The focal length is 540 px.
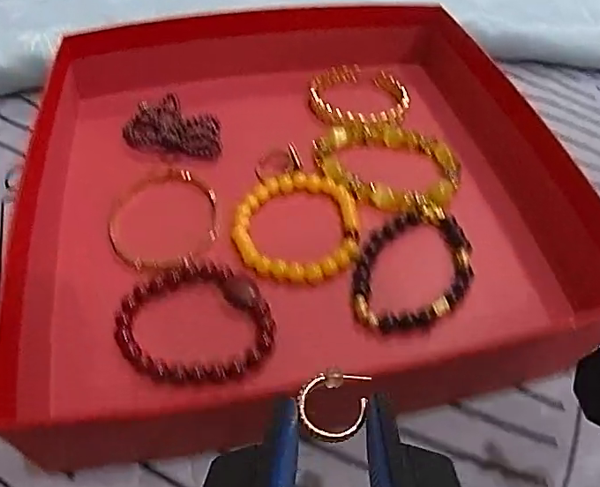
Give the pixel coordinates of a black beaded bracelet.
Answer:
(411, 273)

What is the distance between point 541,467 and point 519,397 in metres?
0.03

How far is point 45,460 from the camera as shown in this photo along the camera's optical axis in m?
0.16

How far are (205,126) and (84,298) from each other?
11.5 cm

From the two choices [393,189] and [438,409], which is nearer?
[438,409]

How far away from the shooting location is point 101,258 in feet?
0.79

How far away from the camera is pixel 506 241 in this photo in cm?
25.4

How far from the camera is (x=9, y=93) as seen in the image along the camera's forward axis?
12.77 inches

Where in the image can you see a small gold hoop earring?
[330, 420]

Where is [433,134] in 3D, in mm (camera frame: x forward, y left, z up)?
(306, -77, 64)

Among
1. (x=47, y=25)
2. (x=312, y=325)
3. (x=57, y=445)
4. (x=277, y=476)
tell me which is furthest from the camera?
(x=47, y=25)

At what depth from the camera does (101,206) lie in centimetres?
26.2

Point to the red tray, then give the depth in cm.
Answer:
(542,189), 24.8 cm

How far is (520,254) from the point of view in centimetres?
24.9

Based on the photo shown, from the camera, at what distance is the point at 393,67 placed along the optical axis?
1.149ft

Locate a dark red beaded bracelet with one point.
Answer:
(195,323)

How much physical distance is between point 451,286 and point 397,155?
9.1cm

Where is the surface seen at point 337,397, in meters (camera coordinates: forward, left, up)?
(0.132, -0.009, -0.039)

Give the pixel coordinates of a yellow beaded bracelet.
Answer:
(299,228)

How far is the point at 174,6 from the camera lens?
338 mm

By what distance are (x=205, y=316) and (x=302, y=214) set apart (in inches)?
2.82

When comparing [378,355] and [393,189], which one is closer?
[378,355]
